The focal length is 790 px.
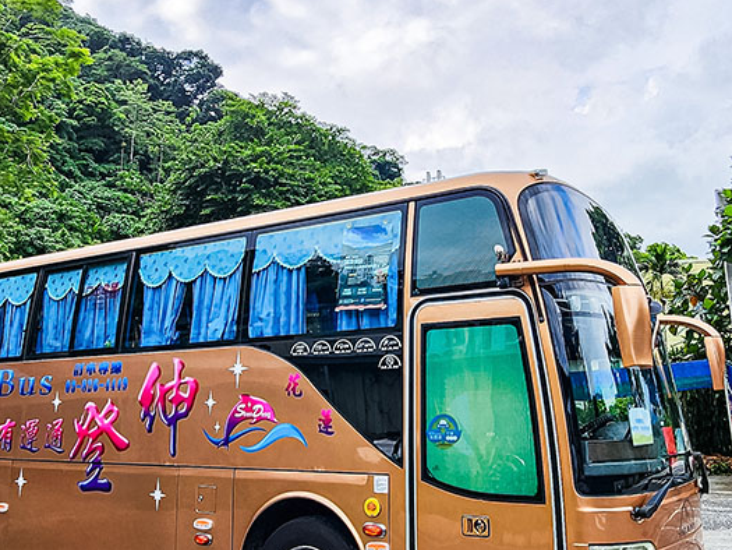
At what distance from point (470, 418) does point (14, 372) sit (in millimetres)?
4728

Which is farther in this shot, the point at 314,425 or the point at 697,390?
the point at 697,390

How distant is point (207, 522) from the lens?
6012 millimetres

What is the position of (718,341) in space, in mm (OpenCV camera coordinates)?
(2542, 462, 5728)

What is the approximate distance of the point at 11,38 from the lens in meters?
30.4

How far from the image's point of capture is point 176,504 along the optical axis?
20.4 ft

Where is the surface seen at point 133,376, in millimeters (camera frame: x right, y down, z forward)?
(-1920, 812, 6659)

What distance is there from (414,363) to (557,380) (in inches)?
36.9

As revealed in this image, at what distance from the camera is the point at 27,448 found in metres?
7.39

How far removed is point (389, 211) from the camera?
18.2ft

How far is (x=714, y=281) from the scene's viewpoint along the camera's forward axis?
18072 mm

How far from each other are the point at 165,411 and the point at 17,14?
3196cm

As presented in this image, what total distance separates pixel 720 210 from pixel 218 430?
13428mm

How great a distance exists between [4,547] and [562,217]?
19.1 feet

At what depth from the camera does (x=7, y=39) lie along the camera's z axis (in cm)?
3010

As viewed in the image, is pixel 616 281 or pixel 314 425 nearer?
pixel 616 281

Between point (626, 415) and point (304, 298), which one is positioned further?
point (304, 298)

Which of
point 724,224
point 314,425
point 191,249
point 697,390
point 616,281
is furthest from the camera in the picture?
point 697,390

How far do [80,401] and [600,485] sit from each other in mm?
4523

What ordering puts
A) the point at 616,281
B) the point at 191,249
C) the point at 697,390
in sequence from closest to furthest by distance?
the point at 616,281
the point at 191,249
the point at 697,390

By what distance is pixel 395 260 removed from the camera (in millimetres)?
5404

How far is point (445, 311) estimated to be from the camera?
5076mm

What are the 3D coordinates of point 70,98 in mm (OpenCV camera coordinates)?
(-16674, -10028, 44012)
